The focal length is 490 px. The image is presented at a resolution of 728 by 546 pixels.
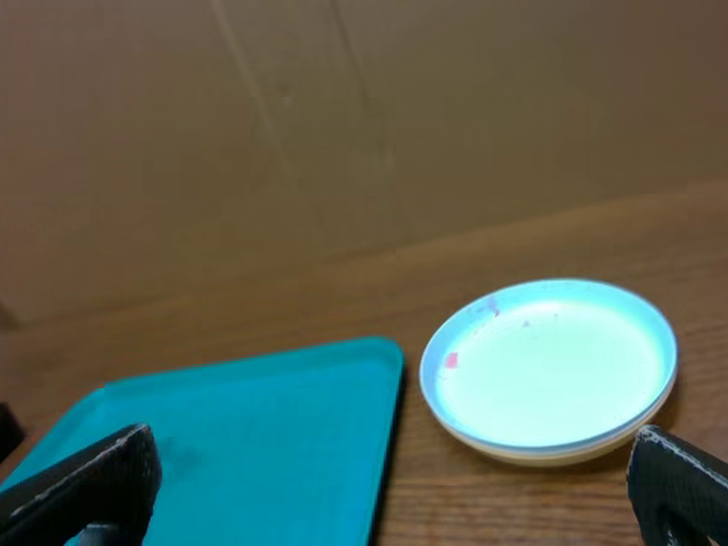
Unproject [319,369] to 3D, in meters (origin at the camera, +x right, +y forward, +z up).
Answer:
(-0.044, 0.501, -0.097)

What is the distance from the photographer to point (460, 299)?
1.699 ft

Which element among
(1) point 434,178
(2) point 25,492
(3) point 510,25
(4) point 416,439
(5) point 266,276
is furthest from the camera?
(5) point 266,276

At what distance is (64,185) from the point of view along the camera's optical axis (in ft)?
2.567

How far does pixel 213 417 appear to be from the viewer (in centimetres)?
49.8

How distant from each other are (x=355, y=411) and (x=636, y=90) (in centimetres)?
45.4

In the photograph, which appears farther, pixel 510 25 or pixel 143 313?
pixel 143 313

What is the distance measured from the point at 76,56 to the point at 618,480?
0.771m

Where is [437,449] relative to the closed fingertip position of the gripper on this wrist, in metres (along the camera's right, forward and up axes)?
(0.050, 0.268, -0.097)

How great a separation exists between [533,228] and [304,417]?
352mm

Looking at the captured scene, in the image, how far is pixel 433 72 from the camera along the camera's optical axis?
56.6 centimetres

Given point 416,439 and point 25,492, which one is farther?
point 416,439

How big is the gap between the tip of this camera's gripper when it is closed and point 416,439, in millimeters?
301

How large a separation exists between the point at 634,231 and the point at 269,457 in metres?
0.427

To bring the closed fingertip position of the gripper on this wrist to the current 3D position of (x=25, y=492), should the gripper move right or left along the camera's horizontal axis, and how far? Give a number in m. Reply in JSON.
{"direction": "left", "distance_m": 0.051}

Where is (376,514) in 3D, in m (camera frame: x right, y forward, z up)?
(0.009, 0.335, -0.165)

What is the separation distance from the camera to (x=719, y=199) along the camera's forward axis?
49.9 cm

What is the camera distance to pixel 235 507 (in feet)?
1.265

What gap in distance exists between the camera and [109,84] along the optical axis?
0.673 meters

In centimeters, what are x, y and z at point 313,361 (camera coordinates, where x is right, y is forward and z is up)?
(-5.1, 50.7, -9.1)

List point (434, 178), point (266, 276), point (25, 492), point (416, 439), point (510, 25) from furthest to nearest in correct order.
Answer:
point (266, 276) > point (434, 178) > point (510, 25) > point (416, 439) > point (25, 492)

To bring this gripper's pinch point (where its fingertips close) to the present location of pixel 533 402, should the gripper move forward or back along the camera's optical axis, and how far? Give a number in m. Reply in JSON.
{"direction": "forward", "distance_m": 0.262}

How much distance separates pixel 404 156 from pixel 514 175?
14.1 cm

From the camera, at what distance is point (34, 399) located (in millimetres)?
691

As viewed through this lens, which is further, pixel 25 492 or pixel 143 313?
pixel 143 313

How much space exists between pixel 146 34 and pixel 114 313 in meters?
0.465

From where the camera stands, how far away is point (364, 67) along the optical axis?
58.3 centimetres
